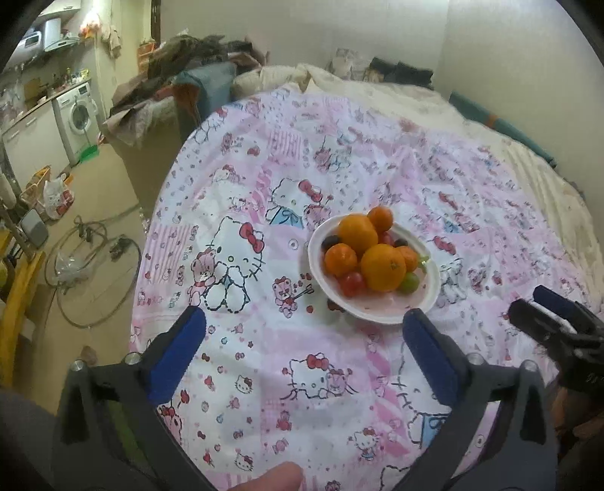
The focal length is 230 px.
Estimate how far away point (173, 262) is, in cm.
29.7
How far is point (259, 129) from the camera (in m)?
0.503
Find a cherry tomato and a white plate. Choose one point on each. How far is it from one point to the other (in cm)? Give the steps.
Cherry tomato: pixel (351, 283), depth ≈ 28.2 cm
White plate: pixel (376, 307), depth ≈ 28.1 cm
Gap across the image ≈ 4.7 cm
Depth gap = 28.2 - 28.1 = 0.1 cm
Distance = √(gap across the image² + depth gap²) = √(4.7² + 0.1²) = 4.7 cm
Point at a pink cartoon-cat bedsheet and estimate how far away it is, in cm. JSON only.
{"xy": [286, 377], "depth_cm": 20.6}
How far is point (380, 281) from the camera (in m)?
0.275
